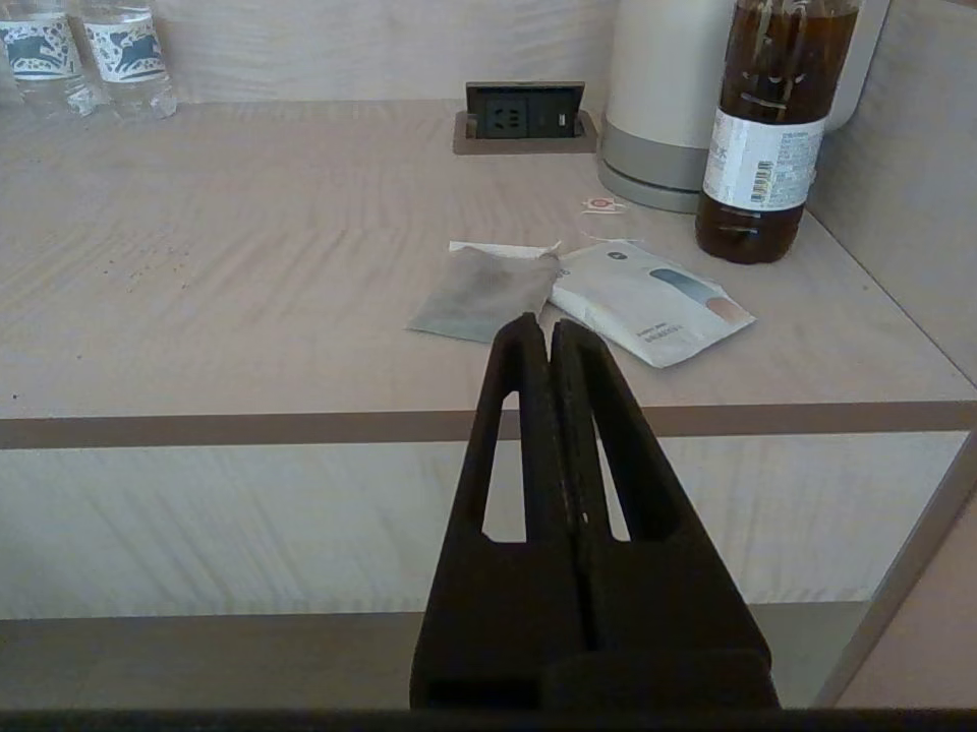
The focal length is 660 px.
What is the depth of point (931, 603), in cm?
38.1
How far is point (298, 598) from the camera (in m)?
0.389
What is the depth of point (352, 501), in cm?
33.9
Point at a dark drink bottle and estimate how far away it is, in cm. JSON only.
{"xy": [790, 34], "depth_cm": 33.9}
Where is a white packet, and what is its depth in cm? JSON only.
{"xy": [641, 301], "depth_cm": 36.9}
